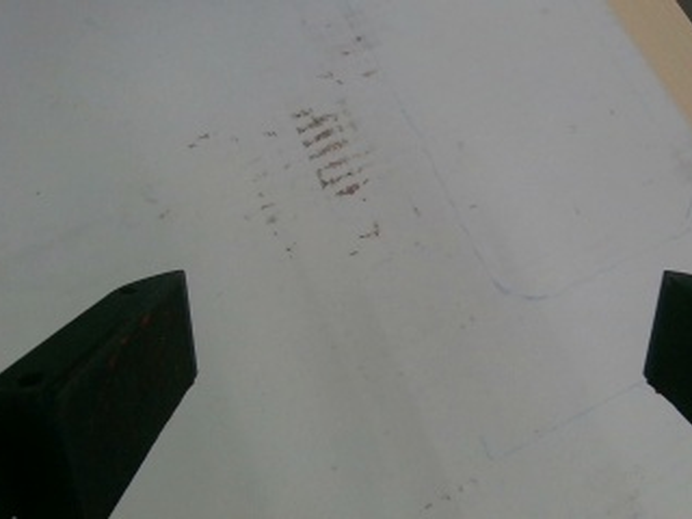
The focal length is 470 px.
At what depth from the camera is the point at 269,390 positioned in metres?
0.278

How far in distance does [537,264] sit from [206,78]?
26.3 centimetres

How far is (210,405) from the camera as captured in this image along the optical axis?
10.80 inches

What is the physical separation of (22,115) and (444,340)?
0.314 m

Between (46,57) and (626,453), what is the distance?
1.513 ft

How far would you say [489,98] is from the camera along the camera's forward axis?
0.343 metres

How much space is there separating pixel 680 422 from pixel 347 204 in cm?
25.2

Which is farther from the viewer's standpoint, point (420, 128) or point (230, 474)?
point (420, 128)

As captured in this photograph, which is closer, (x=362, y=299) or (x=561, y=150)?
(x=362, y=299)

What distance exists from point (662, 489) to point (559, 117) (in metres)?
0.256

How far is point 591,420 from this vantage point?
279 mm

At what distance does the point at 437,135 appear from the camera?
332mm

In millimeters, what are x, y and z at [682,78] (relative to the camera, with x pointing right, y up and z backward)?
(278, 149, -369)

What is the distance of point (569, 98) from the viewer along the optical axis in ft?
1.135

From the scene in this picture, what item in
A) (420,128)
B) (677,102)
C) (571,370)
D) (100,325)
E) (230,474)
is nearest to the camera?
(100,325)

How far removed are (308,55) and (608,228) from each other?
0.249m

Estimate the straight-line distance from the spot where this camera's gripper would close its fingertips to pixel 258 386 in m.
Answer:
0.192

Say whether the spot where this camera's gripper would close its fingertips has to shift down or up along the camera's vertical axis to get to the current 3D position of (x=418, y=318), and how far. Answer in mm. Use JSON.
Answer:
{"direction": "down", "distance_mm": 31}

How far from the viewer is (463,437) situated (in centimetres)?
27.3

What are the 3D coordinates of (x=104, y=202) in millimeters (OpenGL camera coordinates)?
(-153, 37, -307)

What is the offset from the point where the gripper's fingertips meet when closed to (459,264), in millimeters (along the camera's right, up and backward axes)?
(59, 3, -193)

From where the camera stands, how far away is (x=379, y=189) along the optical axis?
0.318m

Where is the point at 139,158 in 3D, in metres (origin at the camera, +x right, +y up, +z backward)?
(-0.135, 0.066, -0.317)

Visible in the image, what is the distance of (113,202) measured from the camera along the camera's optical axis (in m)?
0.308

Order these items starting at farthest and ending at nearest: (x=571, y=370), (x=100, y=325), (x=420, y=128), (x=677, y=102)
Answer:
(x=677, y=102), (x=420, y=128), (x=571, y=370), (x=100, y=325)

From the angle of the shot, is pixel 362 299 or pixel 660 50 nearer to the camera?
pixel 362 299

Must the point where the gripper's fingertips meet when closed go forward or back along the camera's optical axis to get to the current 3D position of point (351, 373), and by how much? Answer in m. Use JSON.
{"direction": "forward", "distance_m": 0.171}
